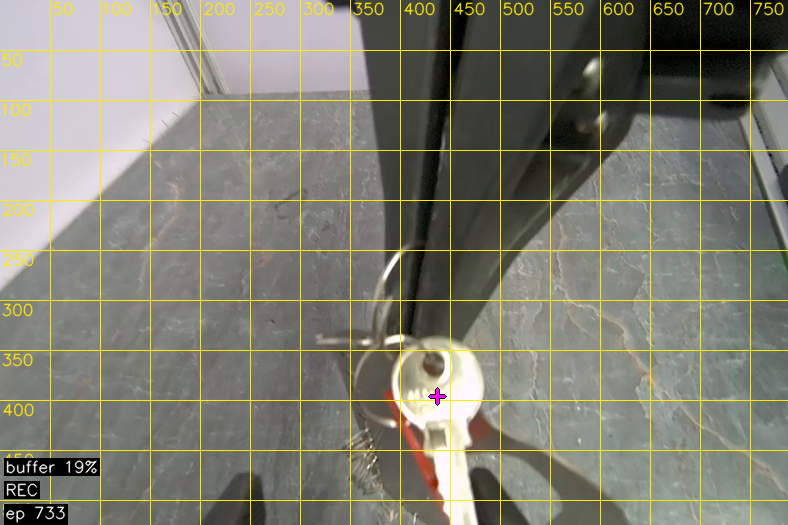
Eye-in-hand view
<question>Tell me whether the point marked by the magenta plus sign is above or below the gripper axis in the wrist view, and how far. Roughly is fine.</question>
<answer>up 3 cm</answer>
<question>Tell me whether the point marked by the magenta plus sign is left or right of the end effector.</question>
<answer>right</answer>
